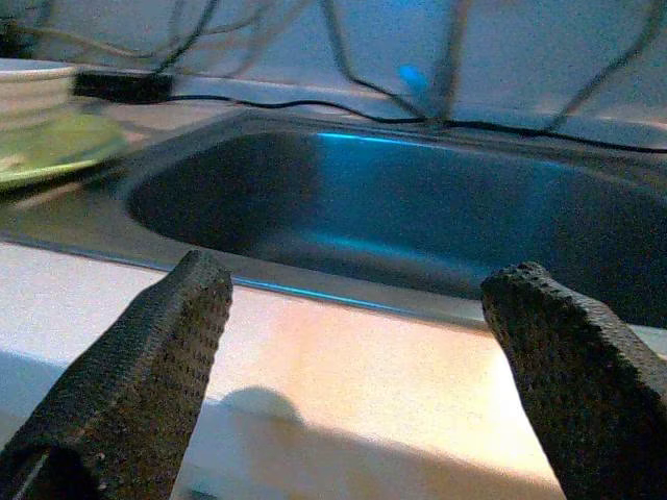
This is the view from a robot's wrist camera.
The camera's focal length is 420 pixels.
front-most of the point at <211, 459>, the point at <473, 430>	the point at <473, 430>
front-most of the point at <172, 342>, the point at <368, 267>	the point at <172, 342>
front-most of the point at <485, 146>, the point at <367, 371>	the point at <367, 371>
the point at <198, 123> depth value	0.521 m
est. distance the point at <473, 430> to the point at <211, 459>	0.091 m
